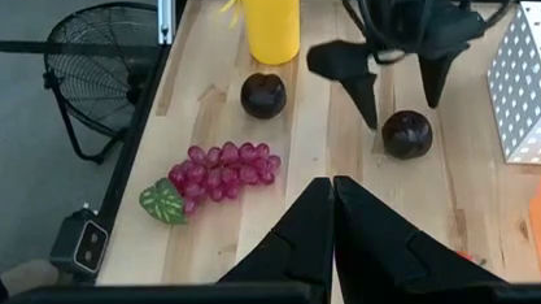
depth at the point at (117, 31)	112.5 centimetres
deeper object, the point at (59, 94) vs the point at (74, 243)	The point at (59, 94)
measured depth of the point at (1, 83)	177.6 centimetres
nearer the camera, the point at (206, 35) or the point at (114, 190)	The point at (114, 190)
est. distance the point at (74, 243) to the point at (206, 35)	34.5 centimetres
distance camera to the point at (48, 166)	154.4 centimetres
